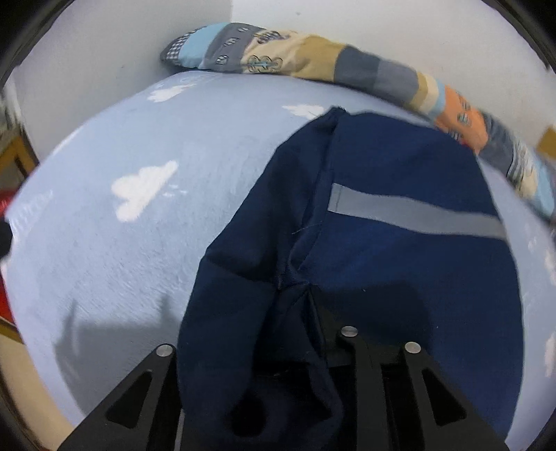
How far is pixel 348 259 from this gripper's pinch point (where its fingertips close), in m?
0.047

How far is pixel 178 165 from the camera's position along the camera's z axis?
0.202 metres

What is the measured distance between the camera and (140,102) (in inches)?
13.55

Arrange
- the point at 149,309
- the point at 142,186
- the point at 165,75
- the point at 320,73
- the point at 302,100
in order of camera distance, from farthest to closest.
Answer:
the point at 165,75
the point at 320,73
the point at 302,100
the point at 142,186
the point at 149,309

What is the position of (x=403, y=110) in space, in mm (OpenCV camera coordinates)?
(303, -320, 402)

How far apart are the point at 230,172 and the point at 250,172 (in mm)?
19

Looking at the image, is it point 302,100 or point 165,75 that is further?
point 165,75

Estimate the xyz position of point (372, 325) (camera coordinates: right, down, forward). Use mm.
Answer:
(53, 51, 110)

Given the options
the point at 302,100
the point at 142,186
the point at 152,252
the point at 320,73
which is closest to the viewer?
the point at 152,252

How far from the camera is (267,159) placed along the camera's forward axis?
0.213 m

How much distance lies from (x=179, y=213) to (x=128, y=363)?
126 mm

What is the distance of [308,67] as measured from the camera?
1.334 ft

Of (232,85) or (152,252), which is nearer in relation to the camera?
(152,252)

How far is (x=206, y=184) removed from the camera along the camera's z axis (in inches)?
7.36

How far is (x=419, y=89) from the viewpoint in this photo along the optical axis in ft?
1.113

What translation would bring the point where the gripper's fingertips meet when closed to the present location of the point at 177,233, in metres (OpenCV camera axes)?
(-0.085, -0.040, 0.024)

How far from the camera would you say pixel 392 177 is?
0.587ft

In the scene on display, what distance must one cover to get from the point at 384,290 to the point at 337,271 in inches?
1.29

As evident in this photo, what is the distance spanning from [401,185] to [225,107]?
296mm

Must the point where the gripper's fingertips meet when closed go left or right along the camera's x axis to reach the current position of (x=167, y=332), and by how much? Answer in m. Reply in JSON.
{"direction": "left", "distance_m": 0.075}

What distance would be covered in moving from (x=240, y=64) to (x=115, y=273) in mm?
584

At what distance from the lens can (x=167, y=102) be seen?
0.328 m

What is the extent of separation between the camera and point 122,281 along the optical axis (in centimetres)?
12.4

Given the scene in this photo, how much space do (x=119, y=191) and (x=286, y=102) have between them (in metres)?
0.303

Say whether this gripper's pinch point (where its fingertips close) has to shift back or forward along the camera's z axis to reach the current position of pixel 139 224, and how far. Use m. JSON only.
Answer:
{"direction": "forward", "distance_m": 0.026}

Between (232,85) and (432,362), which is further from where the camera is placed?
(232,85)

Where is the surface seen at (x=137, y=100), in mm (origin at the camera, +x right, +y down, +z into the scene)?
(-367, -345, 356)
